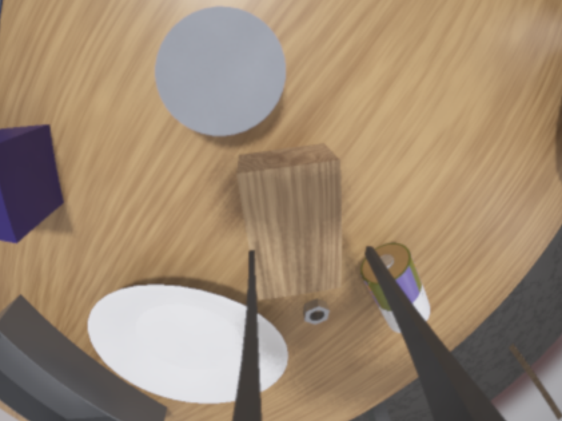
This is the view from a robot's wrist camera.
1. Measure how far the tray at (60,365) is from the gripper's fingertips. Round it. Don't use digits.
Ten inches
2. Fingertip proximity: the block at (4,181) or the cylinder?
The cylinder
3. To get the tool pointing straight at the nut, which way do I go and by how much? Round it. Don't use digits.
One inch right; four inches down
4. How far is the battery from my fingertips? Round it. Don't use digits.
Three inches
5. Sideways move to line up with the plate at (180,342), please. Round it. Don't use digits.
Three inches left
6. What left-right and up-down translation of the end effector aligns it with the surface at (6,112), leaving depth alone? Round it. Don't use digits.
Seven inches left; two inches up
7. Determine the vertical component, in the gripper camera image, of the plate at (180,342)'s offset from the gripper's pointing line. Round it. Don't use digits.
Five inches down
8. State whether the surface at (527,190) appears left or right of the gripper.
Right
